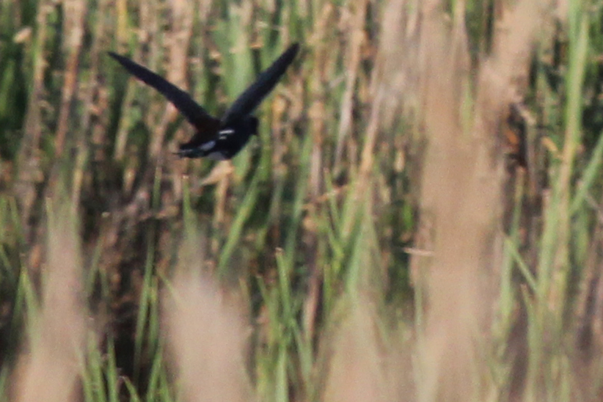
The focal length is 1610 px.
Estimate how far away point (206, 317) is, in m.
2.79
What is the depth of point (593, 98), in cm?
364.4
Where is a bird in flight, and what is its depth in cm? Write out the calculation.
Pixel: (210, 126)
Edge pixels: (114, 58), (257, 106)
Size in pixels = √((257 - 114)² + (106 - 58)²) = 151 px
Actual size ≈ 29.0 cm
Distance = focal length · actual size / size in pixels = 1610 · 29.0 / 151 = 309.2 cm
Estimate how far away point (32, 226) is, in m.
3.46
